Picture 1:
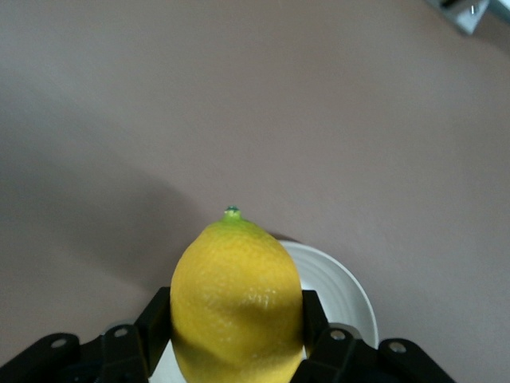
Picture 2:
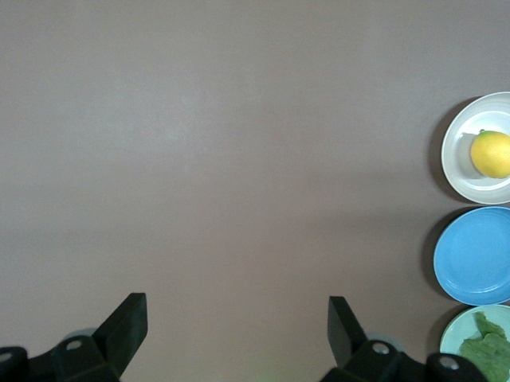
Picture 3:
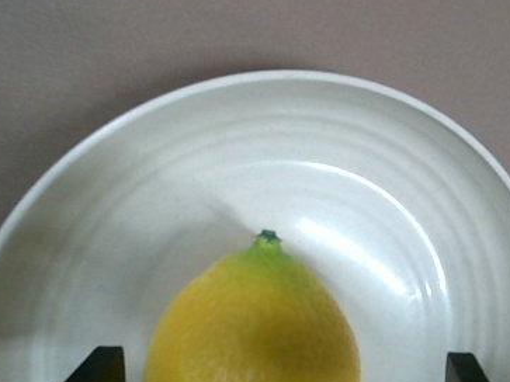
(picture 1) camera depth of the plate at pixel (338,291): 11.2 in
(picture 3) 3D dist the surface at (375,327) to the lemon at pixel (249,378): 2.5 in
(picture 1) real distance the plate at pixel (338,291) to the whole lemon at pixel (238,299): 7.5 in
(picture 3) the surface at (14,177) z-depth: 6.9 in
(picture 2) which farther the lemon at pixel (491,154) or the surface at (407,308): the surface at (407,308)
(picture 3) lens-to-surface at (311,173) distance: 6.9 in
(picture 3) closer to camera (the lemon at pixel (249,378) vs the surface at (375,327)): the lemon at pixel (249,378)
